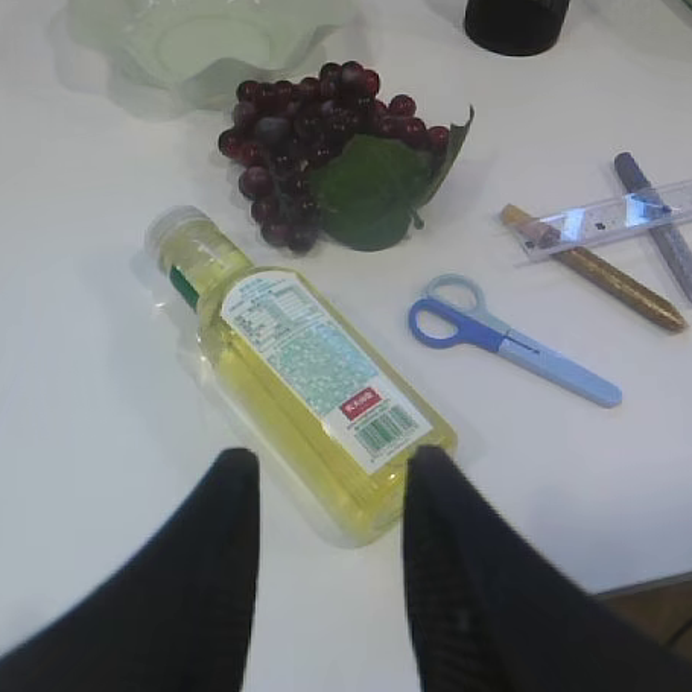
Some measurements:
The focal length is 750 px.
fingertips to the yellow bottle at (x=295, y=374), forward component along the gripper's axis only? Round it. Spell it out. twenty centimetres
